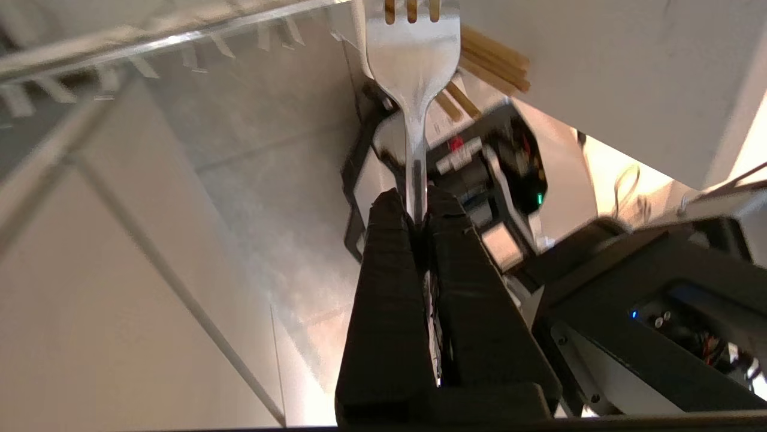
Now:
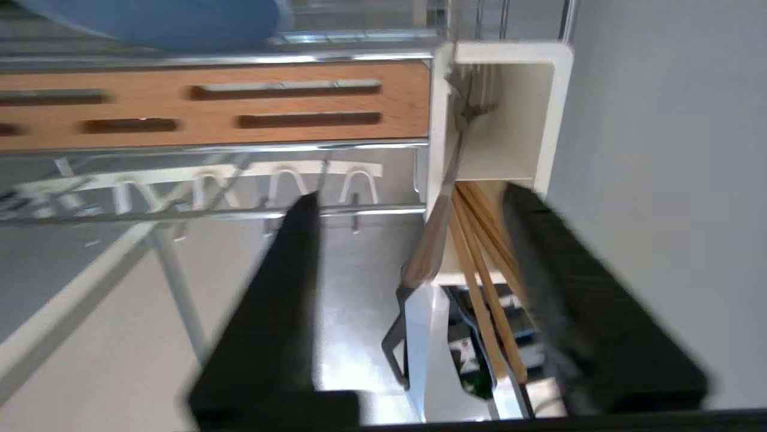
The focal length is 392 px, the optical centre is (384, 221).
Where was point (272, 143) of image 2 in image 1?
out of view
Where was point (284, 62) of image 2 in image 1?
out of view
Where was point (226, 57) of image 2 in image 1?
out of view
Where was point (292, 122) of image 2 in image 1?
out of view
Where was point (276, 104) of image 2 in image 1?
out of view
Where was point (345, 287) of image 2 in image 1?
[291, 213]
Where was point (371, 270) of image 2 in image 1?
[310, 188]
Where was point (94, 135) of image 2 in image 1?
out of view
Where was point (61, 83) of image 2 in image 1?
out of view
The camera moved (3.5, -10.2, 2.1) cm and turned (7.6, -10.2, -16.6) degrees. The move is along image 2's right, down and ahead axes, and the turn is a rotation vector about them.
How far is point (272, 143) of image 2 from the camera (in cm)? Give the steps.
Match in image 1: out of view, so can't triangulate
Estimated depth ≈ 26.5 cm
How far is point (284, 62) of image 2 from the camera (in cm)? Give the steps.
Match in image 1: out of view, so can't triangulate
Estimated depth ≈ 24.1 cm
